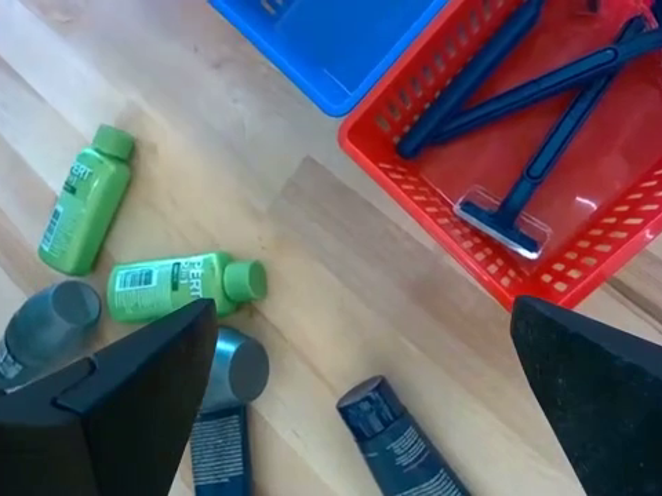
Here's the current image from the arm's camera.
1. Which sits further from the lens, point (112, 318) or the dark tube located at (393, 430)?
Point (112, 318)
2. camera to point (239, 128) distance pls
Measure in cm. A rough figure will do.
27 cm
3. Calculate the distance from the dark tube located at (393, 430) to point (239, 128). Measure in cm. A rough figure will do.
19 cm
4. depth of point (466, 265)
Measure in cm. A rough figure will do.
17 cm
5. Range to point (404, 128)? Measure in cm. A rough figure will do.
22 cm
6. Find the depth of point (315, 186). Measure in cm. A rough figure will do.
25 cm
